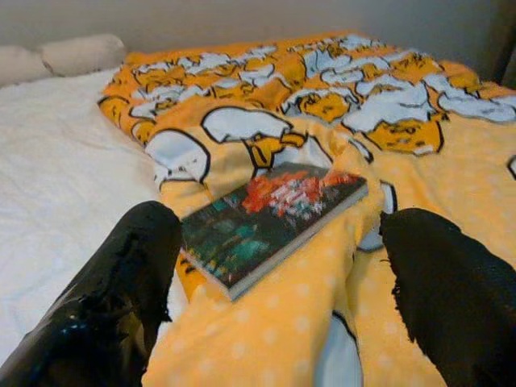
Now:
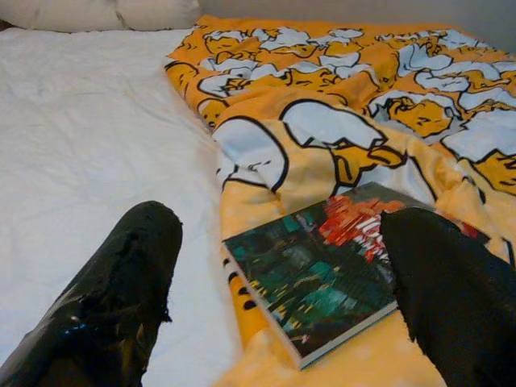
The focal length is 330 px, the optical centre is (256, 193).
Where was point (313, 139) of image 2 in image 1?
[229, 135]
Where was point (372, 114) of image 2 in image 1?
[283, 111]
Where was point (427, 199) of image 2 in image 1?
[326, 164]
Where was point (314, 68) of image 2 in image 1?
[235, 83]
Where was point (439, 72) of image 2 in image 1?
[340, 69]
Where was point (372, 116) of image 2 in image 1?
[283, 112]
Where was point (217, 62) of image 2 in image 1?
[147, 91]
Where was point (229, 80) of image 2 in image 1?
[158, 104]
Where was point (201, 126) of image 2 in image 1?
[137, 146]
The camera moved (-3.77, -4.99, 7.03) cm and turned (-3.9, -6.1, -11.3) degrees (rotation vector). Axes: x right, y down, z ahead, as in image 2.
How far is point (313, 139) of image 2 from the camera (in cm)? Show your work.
Match in image 1: (229, 135)
Lens distortion: small
Corrected for the turn = (229, 135) rotated by (3.9, 6.1, 11.3) degrees = (278, 111)
Parallax in x = 278 − 313 = -35 px
Pixels from centre = 278 − 256 = 22 px
Depth = (focal length × move right − pixels from centre × move ahead) ÷ parallax = (330 × (-3.77) − 22 × 7.03) ÷ (-35) = (-1244.1 − 154.66) ÷ (-35) = -1398.76 ÷ (-35) = 40.0 cm
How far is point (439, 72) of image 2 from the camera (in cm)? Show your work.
Match in image 1: (340, 69)
Lens distortion: small
Corrected for the turn = (340, 69) rotated by (3.9, 6.1, 11.3) degrees = (408, 61)
Parallax in x = 408 − 439 = -31 px
Pixels from centre = 408 − 256 = 152 px
Depth = (focal length × move right − pixels from centre × move ahead) ÷ parallax = (330 × (-3.77) − 152 × 7.03) ÷ (-31) = (-1244.1 − 1068.56) ÷ (-31) = -2312.66 ÷ (-31) = 74.6 cm
